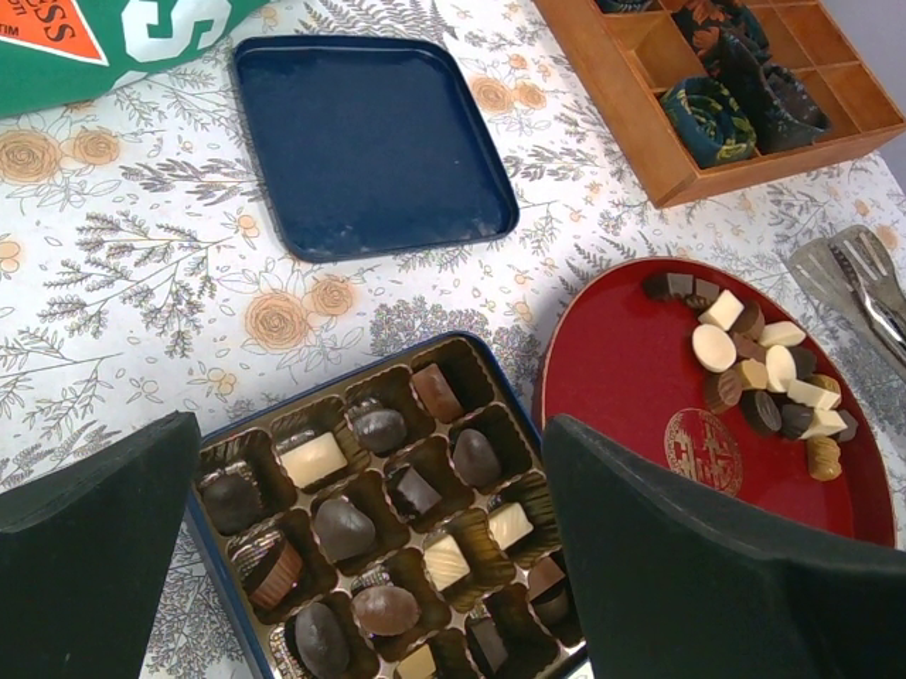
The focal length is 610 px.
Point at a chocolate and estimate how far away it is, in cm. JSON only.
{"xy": [324, 654], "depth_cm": 29.5}
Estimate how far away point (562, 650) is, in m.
0.307
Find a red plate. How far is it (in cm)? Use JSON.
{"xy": [624, 375], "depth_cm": 44.4}
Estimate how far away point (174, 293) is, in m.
0.363
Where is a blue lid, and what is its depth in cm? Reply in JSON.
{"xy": [387, 183], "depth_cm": 44.3}
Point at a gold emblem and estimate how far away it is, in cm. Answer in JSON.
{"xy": [704, 456], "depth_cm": 44.1}
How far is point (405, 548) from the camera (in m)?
0.304
